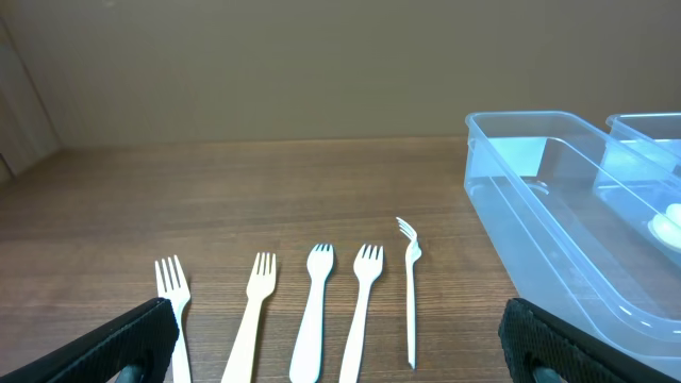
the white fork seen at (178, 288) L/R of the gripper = Left.
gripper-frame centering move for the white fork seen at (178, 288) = Left by 0.16 m, down by 0.16 m.
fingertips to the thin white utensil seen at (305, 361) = Left by 0.03 m, down by 0.16 m, forward by 0.11 m.
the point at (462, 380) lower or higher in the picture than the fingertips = Lower.
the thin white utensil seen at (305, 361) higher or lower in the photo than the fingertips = Lower.
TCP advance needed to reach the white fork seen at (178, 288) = 0.18 m.
